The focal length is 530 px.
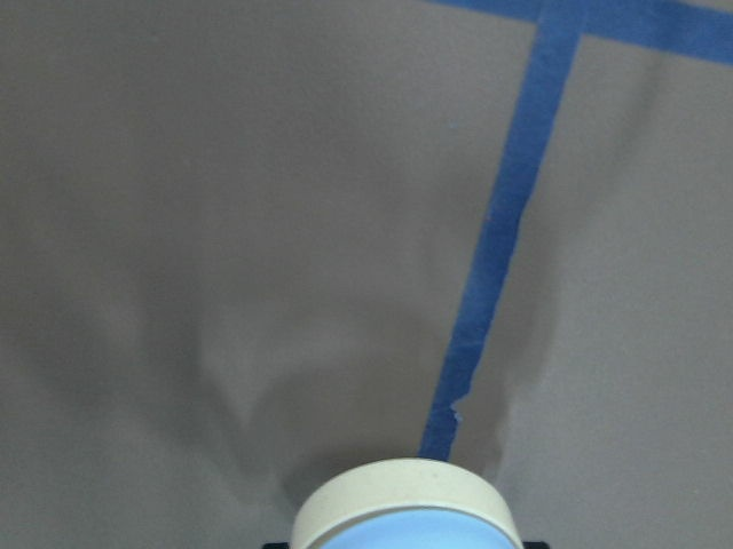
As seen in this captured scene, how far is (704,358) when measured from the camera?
0.155 meters

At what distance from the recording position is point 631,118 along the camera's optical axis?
125 mm

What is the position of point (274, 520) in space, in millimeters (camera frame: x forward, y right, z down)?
(174, -30, 80)

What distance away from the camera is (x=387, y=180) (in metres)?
0.129

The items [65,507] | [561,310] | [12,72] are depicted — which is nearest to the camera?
[12,72]

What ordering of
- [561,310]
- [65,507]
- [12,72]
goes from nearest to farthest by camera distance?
[12,72] < [561,310] < [65,507]

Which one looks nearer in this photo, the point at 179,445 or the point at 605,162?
the point at 605,162

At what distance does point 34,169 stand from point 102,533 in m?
0.120

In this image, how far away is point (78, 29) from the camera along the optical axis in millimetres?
112

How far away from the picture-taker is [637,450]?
0.168 metres

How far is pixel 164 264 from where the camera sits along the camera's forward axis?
13.5 centimetres

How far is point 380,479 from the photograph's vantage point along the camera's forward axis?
0.409ft

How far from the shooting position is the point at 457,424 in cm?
16.1

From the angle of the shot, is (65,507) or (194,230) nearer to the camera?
(194,230)

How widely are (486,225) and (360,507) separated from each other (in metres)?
0.074

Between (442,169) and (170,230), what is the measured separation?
0.068 meters

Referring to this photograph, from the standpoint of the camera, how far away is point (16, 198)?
12.7cm

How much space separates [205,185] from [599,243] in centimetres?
10.0

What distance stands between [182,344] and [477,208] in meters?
0.086

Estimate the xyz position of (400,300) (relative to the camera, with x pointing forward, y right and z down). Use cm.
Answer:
(14.2, 0.9, 0.6)

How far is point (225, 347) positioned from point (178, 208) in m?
0.040

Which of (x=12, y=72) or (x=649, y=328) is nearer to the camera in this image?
(x=12, y=72)

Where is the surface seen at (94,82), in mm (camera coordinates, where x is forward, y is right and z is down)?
(117, -60, -43)
